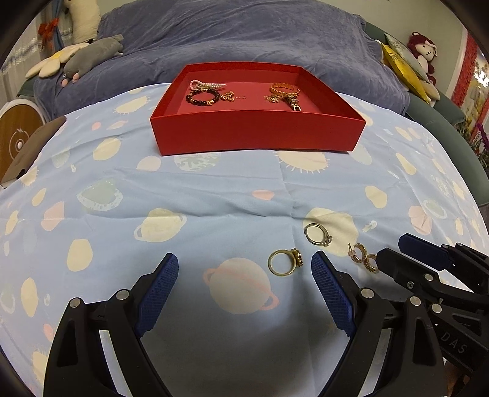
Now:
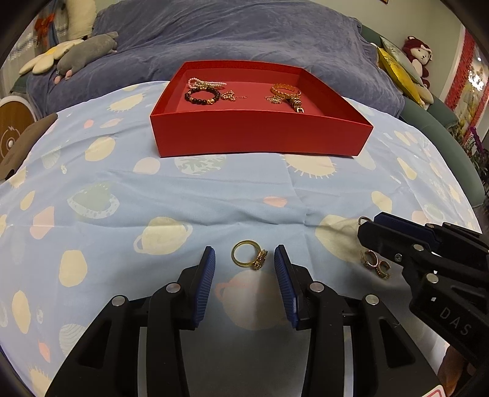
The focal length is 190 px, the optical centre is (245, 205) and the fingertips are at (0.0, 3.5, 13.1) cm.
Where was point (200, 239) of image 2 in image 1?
[191, 229]
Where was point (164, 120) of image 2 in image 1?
[164, 122]
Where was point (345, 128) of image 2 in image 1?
[340, 124]
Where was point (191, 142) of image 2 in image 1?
[188, 142]
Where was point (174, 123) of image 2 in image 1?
[174, 124]
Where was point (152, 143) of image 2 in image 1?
[154, 143]
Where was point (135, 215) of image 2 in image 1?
[137, 207]
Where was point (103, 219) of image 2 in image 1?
[108, 211]
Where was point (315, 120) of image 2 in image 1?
[311, 118]
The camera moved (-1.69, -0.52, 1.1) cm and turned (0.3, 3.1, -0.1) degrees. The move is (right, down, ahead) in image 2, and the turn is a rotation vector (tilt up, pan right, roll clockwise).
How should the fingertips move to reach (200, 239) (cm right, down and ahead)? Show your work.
Match in image 1: (191, 229)
Lens distortion: small
With the camera's turn undone = (191, 229) rotated by (-0.3, -3.1, 0.1) degrees = (180, 230)
Shift in x = 180 - 200 = -20 px
Pixels from centre = 180 - 245 = -65 px
Depth = (focal length * move right - pixels from centre * move ahead) / shift = (190 * (-1.69) - (-65) * 1.1) / (-20) = (-321.1 - (-71.5)) / (-20) = -249.6 / (-20) = 12.5 cm
Right of the camera ~ -3.1 cm
Down from the camera ~ 2.3 cm
From the fingertips = (right, down, depth) - fingertips = (-3.1, 2.3, 12.5) - (0.0, 3.5, 13.1) = (-3.1, -1.2, -0.6) cm
Between the fingers? maybe
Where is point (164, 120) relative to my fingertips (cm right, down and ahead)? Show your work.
Match in image 1: (164, 122)
Lens distortion: too large to triangulate
Depth by eye ~ 14.3 cm
Right of the camera ~ -7.1 cm
Down from the camera ~ -7.4 cm
From the fingertips = (right, down, depth) - fingertips = (-7.1, -7.4, 14.3) - (0.0, 3.5, 13.1) = (-7.1, -10.9, 1.2) cm
Between the fingers? no
